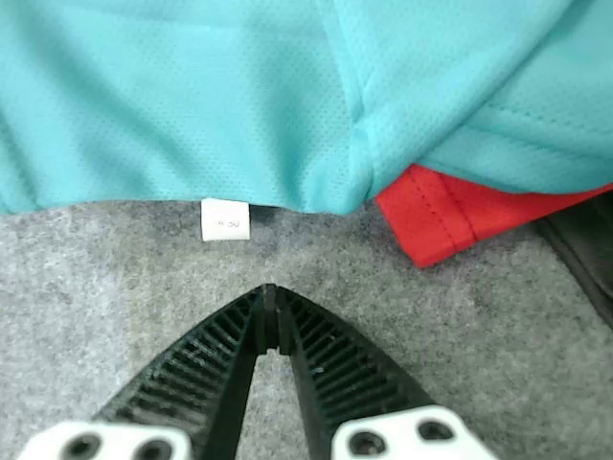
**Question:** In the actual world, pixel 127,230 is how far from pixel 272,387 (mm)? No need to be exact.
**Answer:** Around 69mm, point to point.

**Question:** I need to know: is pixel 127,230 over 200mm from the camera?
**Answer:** Nope.

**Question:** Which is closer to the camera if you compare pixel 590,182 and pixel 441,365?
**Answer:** Pixel 590,182 is nearer.

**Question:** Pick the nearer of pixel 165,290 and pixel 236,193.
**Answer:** Pixel 236,193, by the look of it.

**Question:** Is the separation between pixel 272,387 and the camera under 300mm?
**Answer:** Yep.

